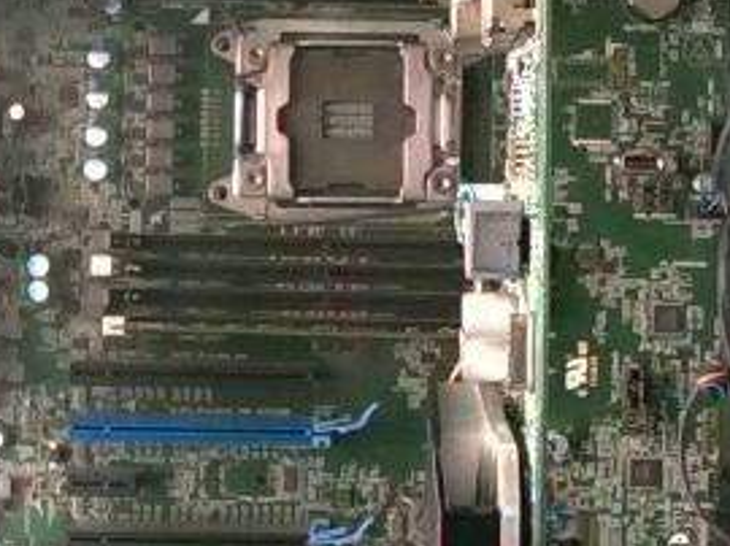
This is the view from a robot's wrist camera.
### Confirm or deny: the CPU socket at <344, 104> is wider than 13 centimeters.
no

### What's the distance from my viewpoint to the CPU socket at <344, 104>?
Roughly 39.8 centimeters.

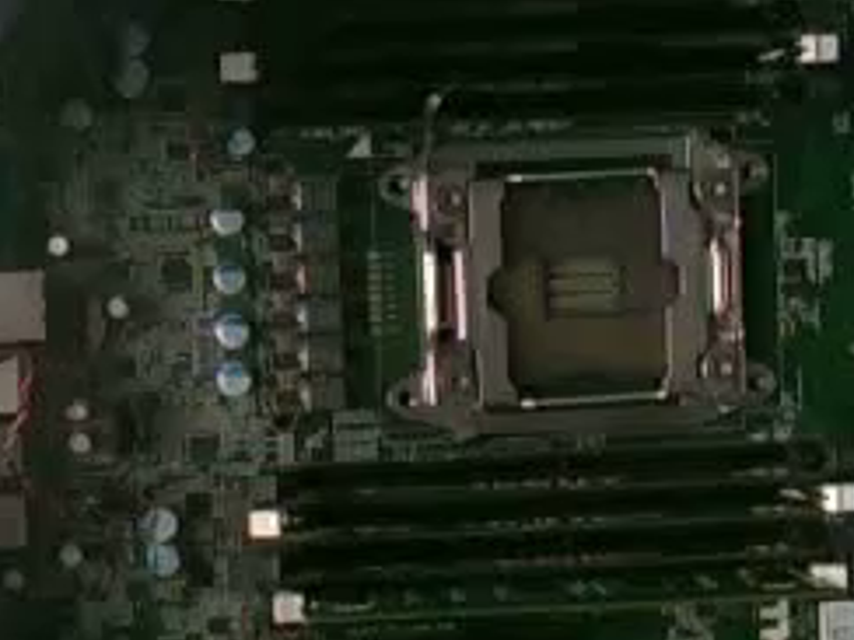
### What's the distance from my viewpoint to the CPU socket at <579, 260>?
Roughly 36.0 centimeters.

